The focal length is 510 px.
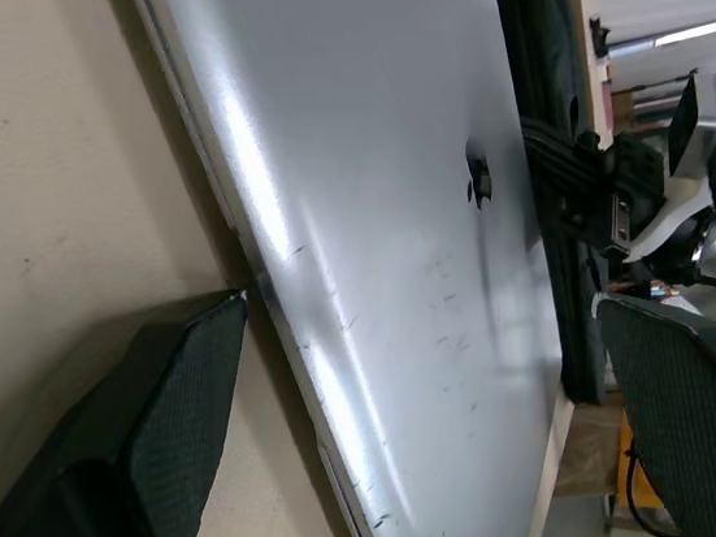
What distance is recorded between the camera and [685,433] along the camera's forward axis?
7.2cm

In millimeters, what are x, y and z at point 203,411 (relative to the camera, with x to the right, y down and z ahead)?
(-22, 21, 76)

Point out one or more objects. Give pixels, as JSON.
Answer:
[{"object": "laptop", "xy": [386, 181]}]

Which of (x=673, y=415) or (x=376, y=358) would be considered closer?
(x=673, y=415)

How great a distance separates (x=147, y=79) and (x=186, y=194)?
0.79 inches

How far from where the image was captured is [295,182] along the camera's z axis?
0.322 feet

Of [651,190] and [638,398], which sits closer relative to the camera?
[638,398]

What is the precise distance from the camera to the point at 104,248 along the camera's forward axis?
8.3cm

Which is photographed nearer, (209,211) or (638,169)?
(209,211)

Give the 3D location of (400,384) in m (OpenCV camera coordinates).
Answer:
(0.010, 0.028, 0.126)

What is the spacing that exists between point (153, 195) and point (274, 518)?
0.070m

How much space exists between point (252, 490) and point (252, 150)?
67 millimetres

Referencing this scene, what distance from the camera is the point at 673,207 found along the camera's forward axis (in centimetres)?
26.2

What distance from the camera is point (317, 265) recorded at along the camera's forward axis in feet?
0.335

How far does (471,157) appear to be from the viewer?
195mm

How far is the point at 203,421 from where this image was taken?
76 mm

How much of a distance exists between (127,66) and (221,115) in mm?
18

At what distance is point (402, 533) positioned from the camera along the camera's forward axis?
12.6cm
